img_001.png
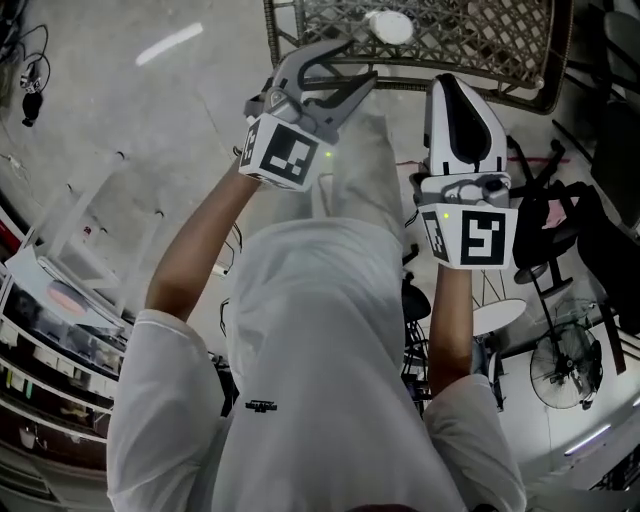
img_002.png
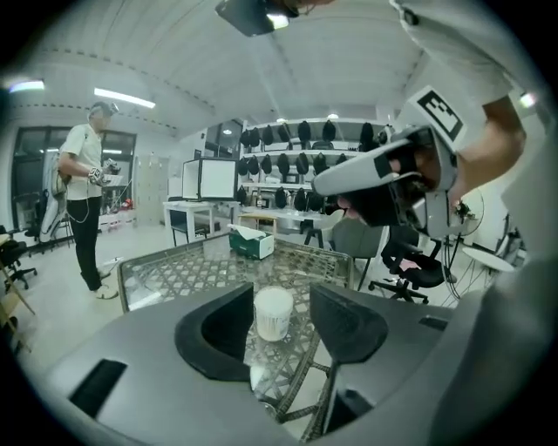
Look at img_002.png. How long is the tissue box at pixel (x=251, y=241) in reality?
around 17.8 cm
